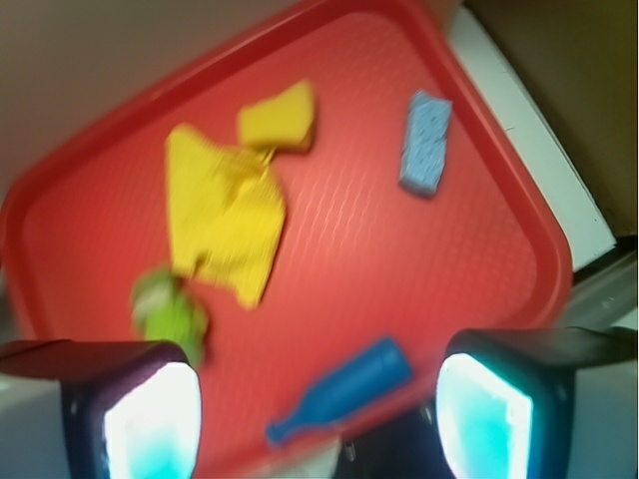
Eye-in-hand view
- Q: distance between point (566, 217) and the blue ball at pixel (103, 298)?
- Can't see any blue ball
- Find a sponge and give the pixel.
- (425, 142)
- camera to point (579, 178) distance pls
- About 22 cm
